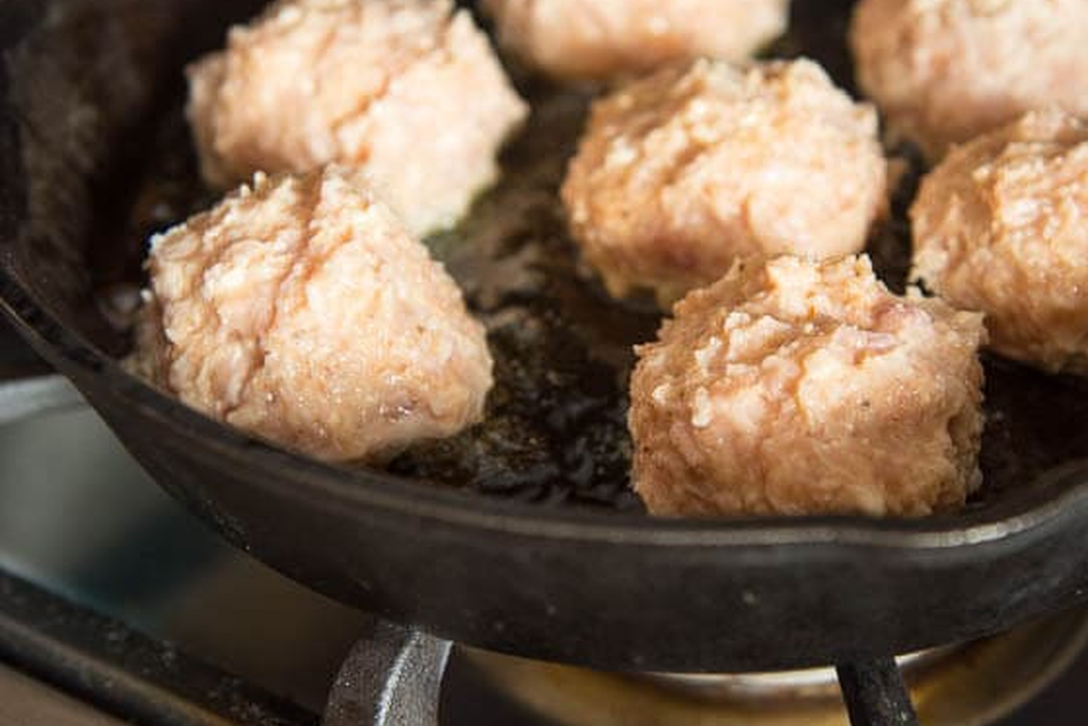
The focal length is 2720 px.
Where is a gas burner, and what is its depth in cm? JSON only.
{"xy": [795, 699], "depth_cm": 44.8}
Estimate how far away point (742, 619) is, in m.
0.377
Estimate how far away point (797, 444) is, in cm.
41.7
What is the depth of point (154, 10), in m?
0.518
